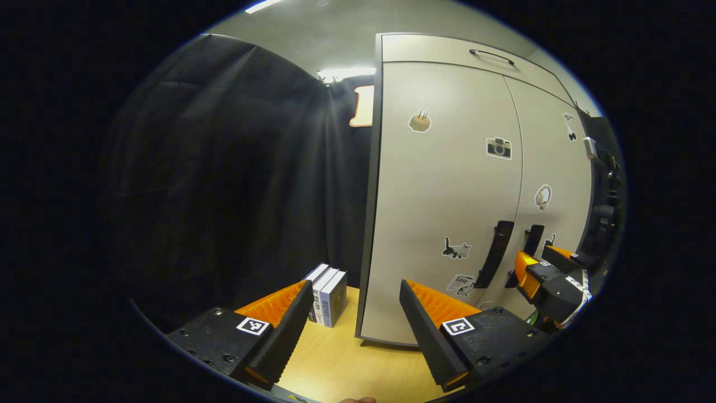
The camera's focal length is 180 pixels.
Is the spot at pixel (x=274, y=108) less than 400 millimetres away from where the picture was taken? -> no
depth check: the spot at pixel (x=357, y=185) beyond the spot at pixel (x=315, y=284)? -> yes
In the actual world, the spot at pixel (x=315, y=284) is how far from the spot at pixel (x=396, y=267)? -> approx 354 millimetres
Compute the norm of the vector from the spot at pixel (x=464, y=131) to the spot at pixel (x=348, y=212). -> Estimated: 813 millimetres.
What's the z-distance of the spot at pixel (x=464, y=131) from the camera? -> Depth: 232 millimetres.
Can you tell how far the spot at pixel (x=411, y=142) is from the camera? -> About 266 millimetres.
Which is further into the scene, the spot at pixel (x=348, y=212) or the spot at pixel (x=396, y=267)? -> The spot at pixel (x=348, y=212) is further away.
